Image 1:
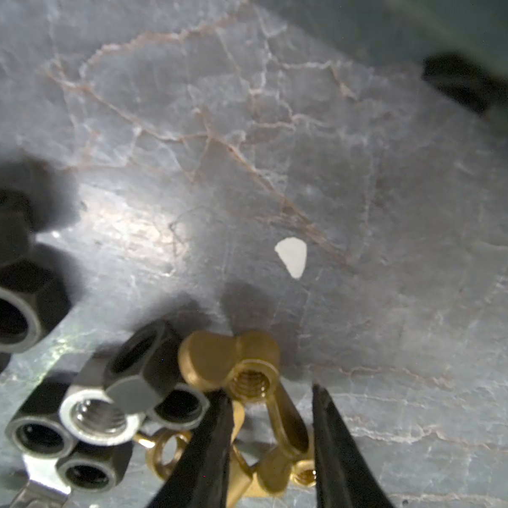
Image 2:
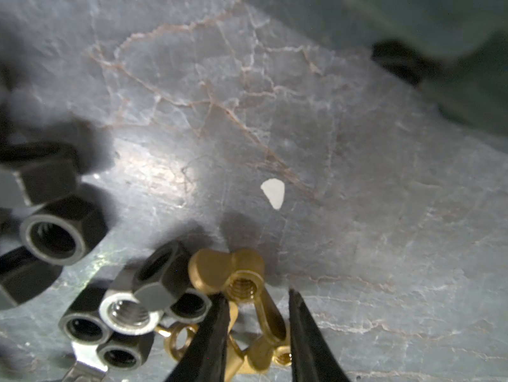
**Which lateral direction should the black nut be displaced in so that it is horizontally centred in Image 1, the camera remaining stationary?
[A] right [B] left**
[A] right

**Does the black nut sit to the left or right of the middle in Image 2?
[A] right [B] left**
[B] left

